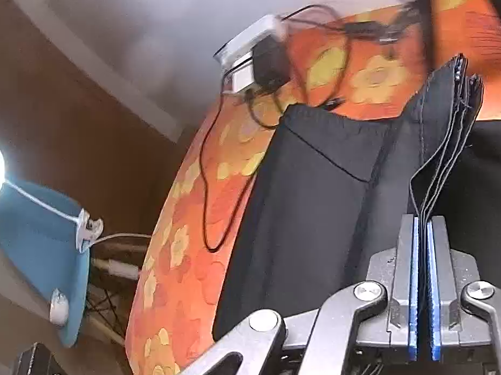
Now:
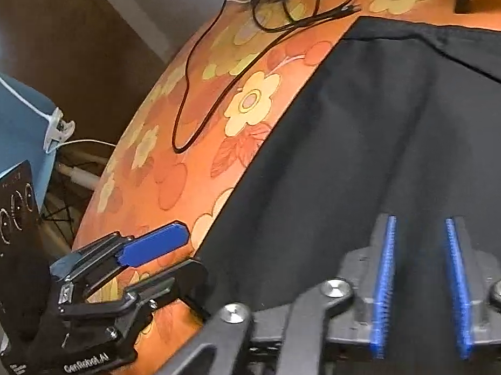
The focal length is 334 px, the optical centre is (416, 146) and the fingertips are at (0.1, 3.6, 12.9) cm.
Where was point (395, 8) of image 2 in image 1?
[375, 97]
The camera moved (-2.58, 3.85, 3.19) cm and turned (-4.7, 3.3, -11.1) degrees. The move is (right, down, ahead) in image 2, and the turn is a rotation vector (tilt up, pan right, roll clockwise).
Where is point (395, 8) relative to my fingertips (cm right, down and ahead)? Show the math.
In image 1: (375, 97)
Lens distortion: too large to triangulate
Depth ≈ 26.7 cm
Right of the camera ≈ -1.8 cm
Down from the camera ≈ -11.7 cm
From the fingertips = (right, down, depth) − fingertips = (-1.8, -11.7, 26.7) − (0.1, 3.6, 12.9) = (-1.9, -15.3, 13.8) cm
If I closed now, would that point be between the fingertips? no
